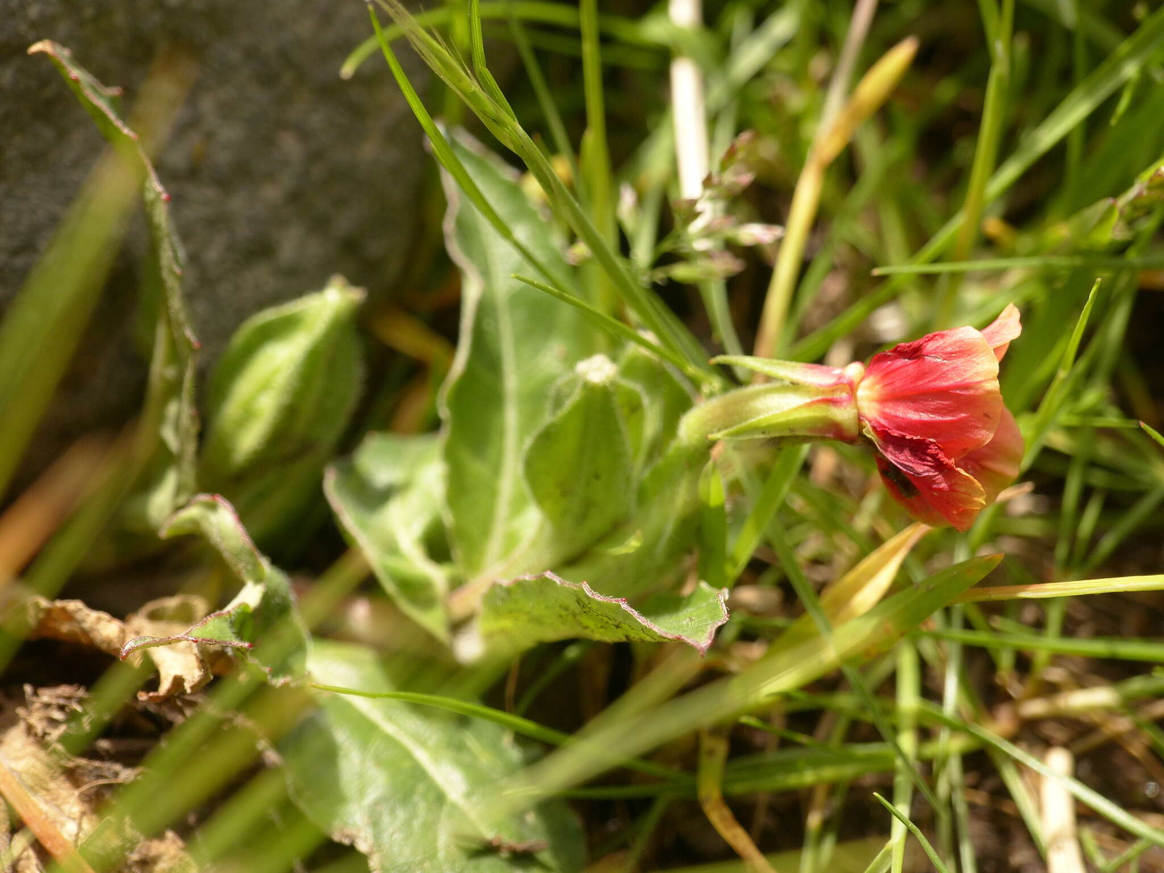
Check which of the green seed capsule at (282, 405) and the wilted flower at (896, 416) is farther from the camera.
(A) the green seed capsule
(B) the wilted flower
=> (A)
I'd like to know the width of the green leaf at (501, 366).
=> 1.9 cm
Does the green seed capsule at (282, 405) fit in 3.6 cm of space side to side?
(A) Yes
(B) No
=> (A)
